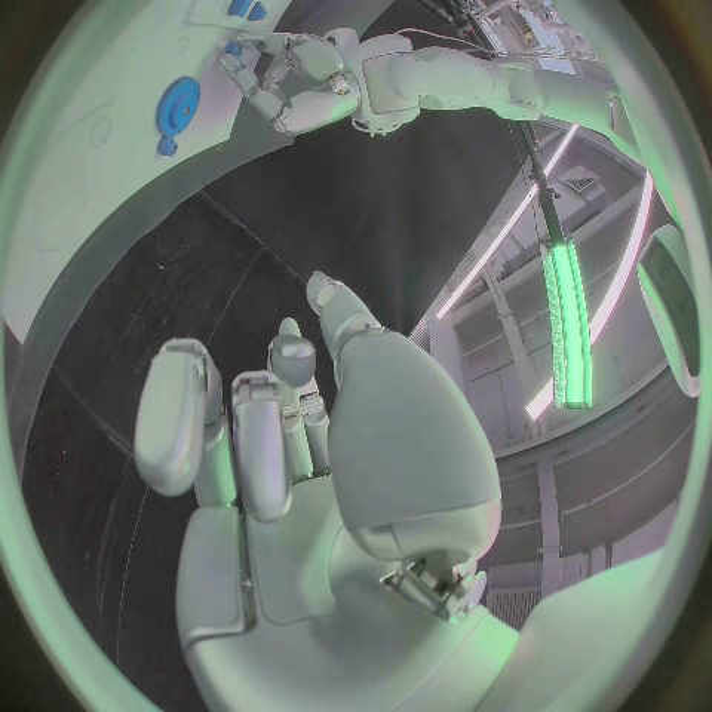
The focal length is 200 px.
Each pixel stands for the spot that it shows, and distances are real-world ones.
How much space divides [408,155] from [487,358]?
2442 mm

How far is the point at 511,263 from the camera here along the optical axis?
224.4 centimetres

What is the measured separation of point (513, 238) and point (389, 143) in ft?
9.621

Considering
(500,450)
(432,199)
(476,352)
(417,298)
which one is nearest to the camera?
(432,199)

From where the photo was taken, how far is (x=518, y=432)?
167.3 cm

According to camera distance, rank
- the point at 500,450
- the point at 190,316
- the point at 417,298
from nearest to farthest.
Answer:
the point at 190,316 < the point at 417,298 < the point at 500,450

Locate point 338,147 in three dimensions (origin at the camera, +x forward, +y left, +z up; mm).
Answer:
(608, 38, 637)

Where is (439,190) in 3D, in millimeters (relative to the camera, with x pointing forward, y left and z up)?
(759, -426, 618)

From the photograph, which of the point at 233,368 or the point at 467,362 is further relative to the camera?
the point at 467,362

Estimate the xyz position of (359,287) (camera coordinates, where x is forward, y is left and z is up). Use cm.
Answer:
(107.2, -6.0, 30.0)

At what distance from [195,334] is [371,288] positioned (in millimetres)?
876

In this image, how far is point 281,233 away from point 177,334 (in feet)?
1.783

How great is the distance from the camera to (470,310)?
8.749 feet

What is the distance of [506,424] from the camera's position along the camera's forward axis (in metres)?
1.821

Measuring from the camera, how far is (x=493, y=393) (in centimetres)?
210.1

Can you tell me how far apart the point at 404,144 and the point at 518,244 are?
2806 millimetres

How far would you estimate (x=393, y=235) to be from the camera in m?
0.896

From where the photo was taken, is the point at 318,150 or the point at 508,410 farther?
the point at 508,410

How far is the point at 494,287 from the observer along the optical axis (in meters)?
2.065

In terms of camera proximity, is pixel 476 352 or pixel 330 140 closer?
pixel 330 140

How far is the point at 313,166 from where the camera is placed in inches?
25.32

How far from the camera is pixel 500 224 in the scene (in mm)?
2480

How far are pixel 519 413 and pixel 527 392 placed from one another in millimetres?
462
